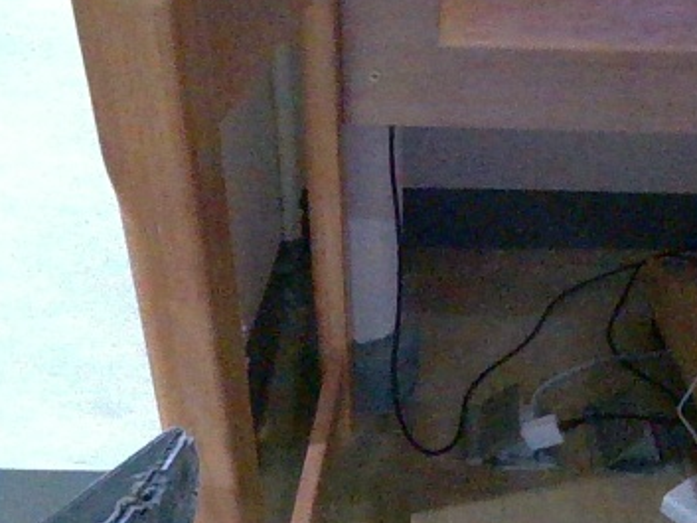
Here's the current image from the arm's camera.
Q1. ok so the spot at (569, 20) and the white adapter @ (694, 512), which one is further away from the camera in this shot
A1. the white adapter @ (694, 512)

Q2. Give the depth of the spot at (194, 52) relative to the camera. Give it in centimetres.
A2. about 32.2 cm

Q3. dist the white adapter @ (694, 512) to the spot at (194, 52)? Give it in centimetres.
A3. about 84.3 cm

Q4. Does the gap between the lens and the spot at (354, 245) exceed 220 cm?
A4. no

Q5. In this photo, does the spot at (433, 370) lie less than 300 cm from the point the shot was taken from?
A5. yes

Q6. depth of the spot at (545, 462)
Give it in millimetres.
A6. about 1059 mm

